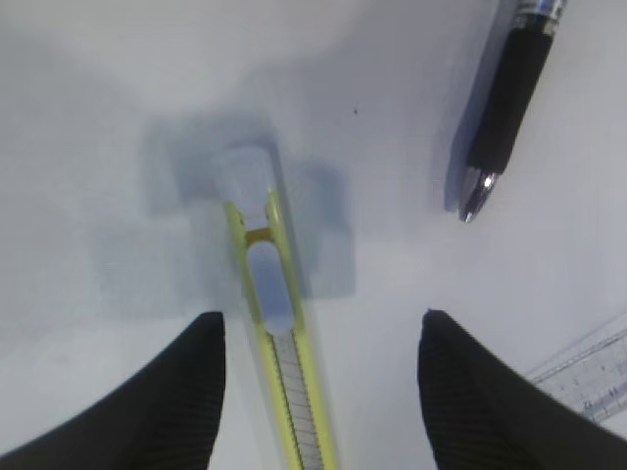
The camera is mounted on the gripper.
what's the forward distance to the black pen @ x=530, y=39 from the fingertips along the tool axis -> 39 millimetres
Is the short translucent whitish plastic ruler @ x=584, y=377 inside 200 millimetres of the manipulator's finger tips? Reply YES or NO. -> YES
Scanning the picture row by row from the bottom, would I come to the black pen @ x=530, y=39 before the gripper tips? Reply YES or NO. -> NO
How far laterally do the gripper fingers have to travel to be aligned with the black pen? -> Right by 56 millimetres
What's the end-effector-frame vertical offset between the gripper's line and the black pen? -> Up by 71 millimetres
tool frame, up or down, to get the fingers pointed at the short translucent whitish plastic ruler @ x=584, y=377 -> Down
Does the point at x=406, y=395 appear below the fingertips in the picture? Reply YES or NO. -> YES
